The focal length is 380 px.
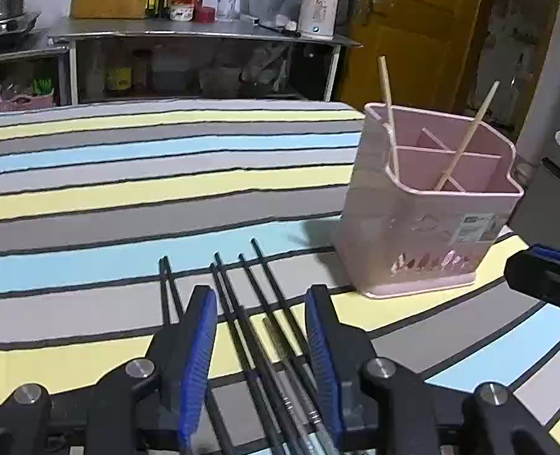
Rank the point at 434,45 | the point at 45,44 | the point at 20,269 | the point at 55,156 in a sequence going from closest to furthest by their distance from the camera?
1. the point at 20,269
2. the point at 55,156
3. the point at 45,44
4. the point at 434,45

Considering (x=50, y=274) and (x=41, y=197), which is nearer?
(x=50, y=274)

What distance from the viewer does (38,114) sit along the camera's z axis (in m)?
0.510

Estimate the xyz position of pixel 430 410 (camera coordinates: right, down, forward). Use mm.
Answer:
(31, 38, 66)

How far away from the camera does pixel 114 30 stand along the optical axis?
40.96 inches

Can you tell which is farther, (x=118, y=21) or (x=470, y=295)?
(x=118, y=21)

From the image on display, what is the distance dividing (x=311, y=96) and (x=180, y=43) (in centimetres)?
63.3

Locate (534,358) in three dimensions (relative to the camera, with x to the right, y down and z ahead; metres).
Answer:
(0.237, 0.127, 0.280)

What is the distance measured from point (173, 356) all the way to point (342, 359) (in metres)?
0.040

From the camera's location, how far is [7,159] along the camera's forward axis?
0.393 m

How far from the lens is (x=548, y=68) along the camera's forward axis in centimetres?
222.7

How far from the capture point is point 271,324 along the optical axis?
28.1cm

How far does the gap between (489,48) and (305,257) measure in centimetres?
380.9

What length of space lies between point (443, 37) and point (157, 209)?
1.892 metres

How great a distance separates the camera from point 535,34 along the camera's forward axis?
283.8 centimetres

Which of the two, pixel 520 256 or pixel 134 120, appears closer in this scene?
pixel 520 256

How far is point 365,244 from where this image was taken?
0.317 m

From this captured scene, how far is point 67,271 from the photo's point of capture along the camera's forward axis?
0.282 meters

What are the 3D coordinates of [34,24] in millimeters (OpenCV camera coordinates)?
(-948, -768, 1078)

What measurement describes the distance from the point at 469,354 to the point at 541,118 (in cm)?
304.2

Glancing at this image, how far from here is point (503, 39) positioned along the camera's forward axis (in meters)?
3.015

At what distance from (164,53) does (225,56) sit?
0.269 m

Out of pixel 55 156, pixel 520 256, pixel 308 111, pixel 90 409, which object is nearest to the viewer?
pixel 90 409
